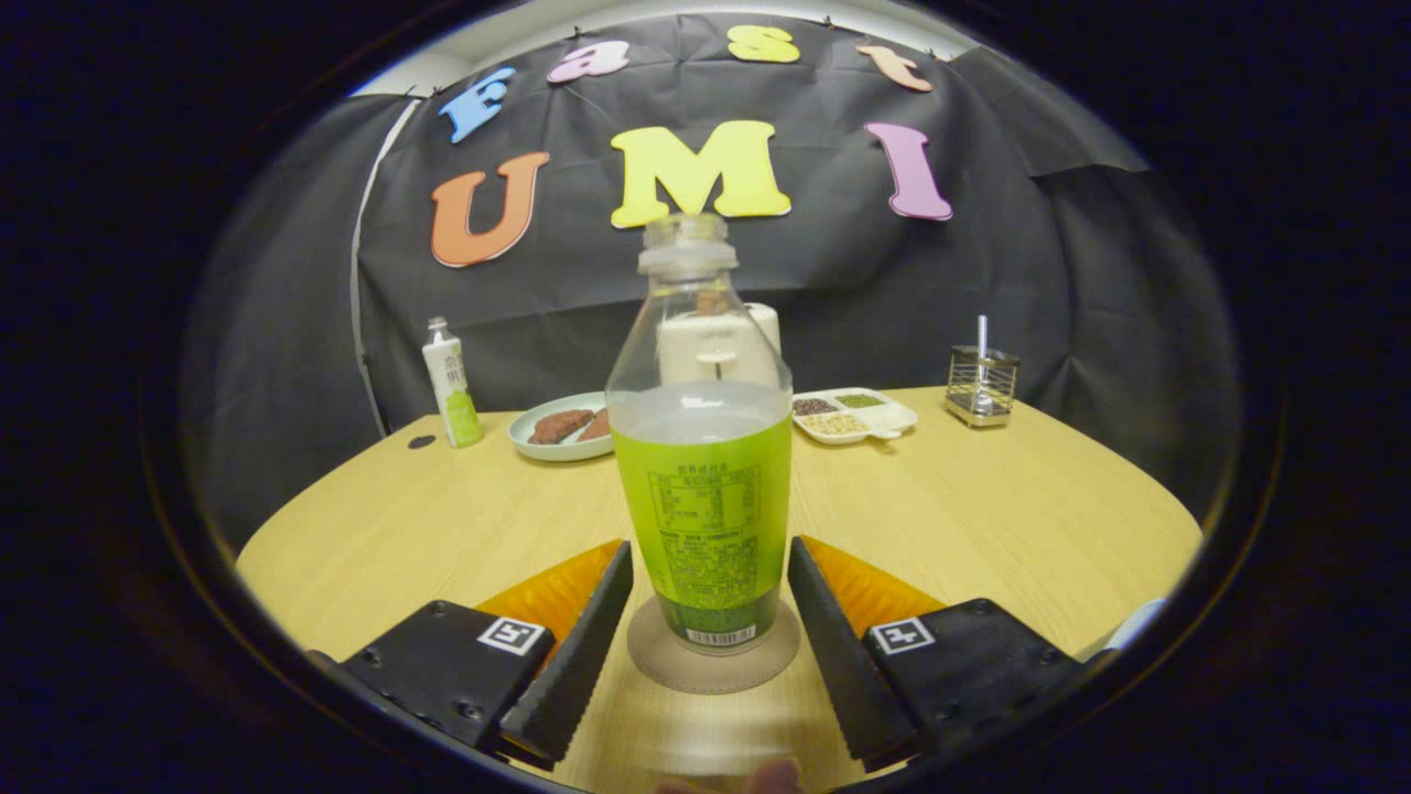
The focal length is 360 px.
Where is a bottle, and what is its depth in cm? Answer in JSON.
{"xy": [698, 382], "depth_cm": 9.7}
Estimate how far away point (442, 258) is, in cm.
53.1
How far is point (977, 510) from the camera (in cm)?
22.4
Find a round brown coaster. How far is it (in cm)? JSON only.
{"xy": [658, 663], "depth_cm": 12.1}
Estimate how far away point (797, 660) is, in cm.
12.4
